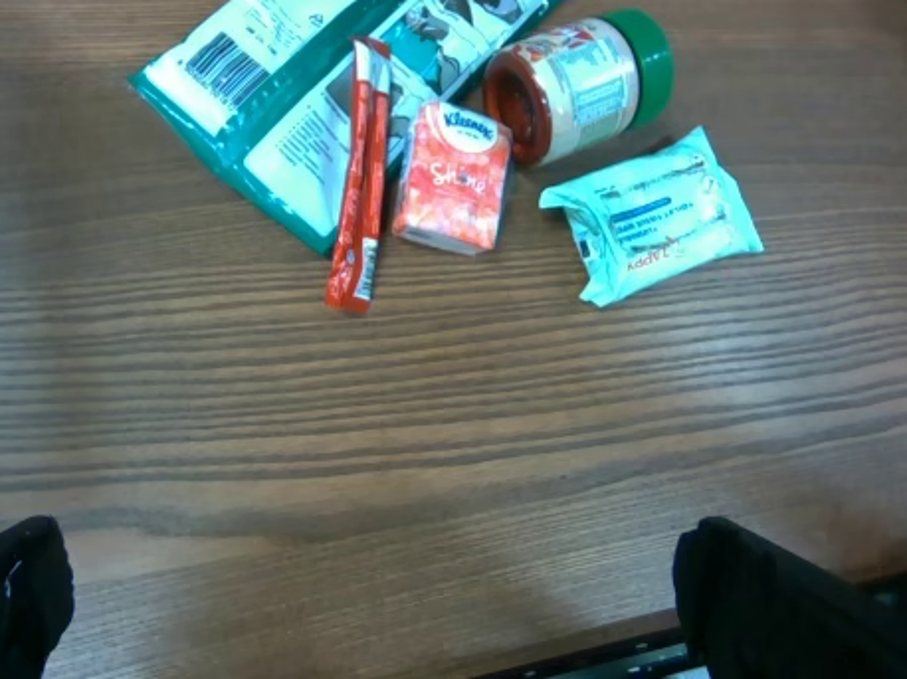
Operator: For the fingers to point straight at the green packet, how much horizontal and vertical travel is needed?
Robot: Adjust 73 millimeters left and 35 millimeters up.
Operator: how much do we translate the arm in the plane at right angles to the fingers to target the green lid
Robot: You'd go 137 millimeters right and 65 millimeters up.
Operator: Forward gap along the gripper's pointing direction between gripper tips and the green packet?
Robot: Roughly 295 millimeters.
